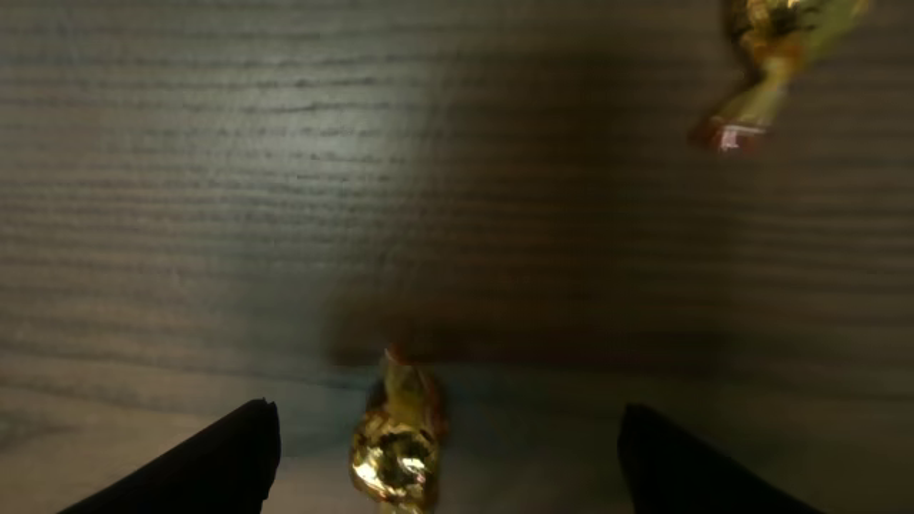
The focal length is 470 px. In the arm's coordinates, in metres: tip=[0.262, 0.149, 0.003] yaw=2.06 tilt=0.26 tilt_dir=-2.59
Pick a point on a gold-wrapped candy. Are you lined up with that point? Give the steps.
Gold-wrapped candy: pixel (394, 457)
Spot straight below the gripper: (458, 363)
Error right in the image: about -0.015 m
Error up in the image: about -0.019 m
Image right, in the arm's axes = (cos(yaw), sin(yaw)) = (cos(2.06), sin(2.06)) = (-0.470, 0.883)
Image up, in the arm's axes = (-sin(yaw), cos(yaw)) = (-0.883, -0.470)
Move = error right * image right + error up * image up = -0.015 * (-0.470, 0.883) + (-0.019) * (-0.883, -0.470) = (0.024, -0.004) m
New position = tip + move = (0.262, 0.149) + (0.024, -0.004) = (0.286, 0.145) m
Distance to move = sqrt(0.024^2 + (-0.004)^2) = 0.024 m
Lined up (within 0.02 m)? 0.024 >= 0.02, so no
